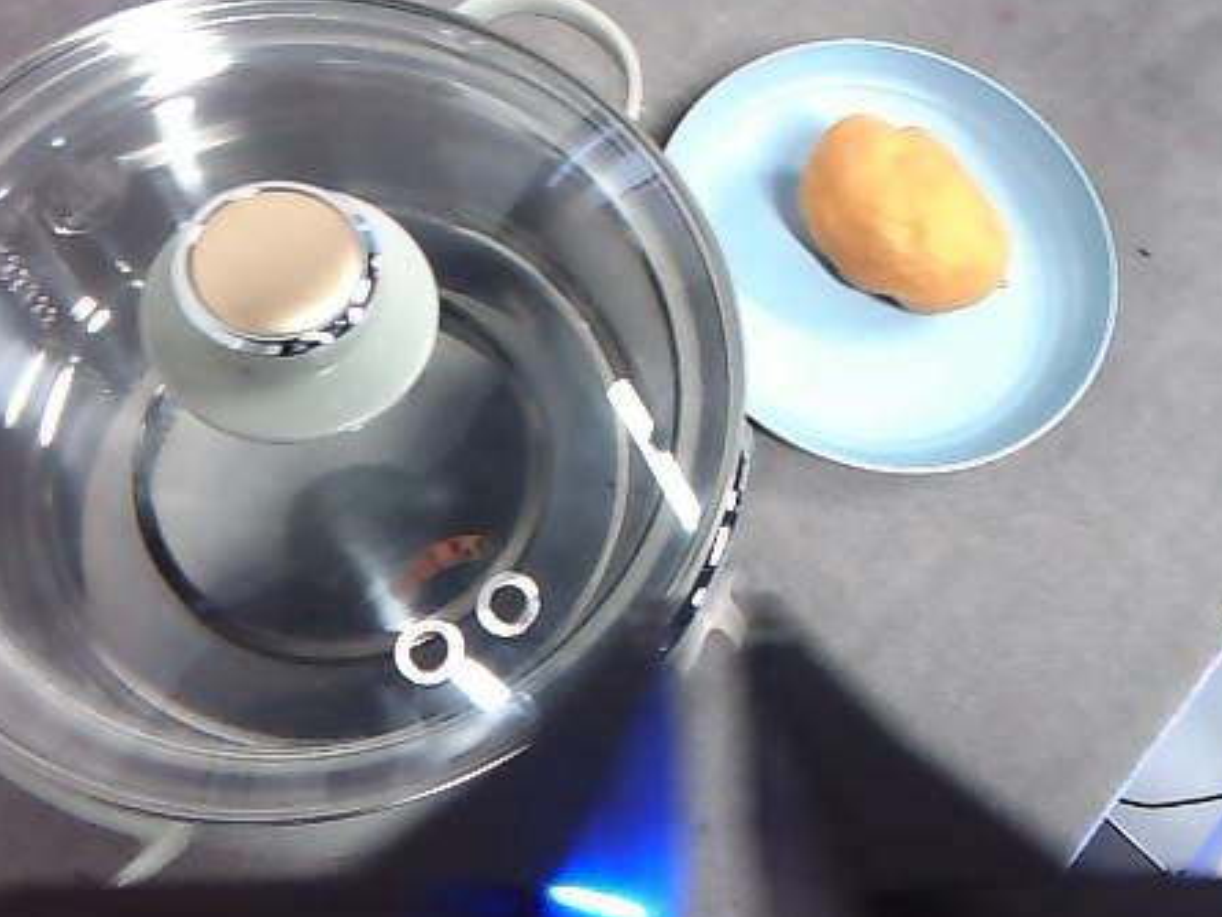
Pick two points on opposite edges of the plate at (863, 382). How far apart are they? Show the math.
Real size: about 20.0 cm
Edges: (842, 42), (974, 464)
Size in pixels = sqrt((974 - 842)^2 + (464 - 42)^2) = 442 px
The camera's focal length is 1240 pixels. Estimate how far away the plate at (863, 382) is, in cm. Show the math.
Depth = focal length * real size / size in pixels = 1240 * 20.0 / 442 = 56.1 cm
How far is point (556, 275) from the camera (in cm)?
44.5
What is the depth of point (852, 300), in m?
0.53
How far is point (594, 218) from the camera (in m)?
0.41
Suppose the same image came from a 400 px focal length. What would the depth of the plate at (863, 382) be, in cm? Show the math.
Depth = focal length * real size / size in pixels = 400 * 20.0 / 442 = 18.1 cm
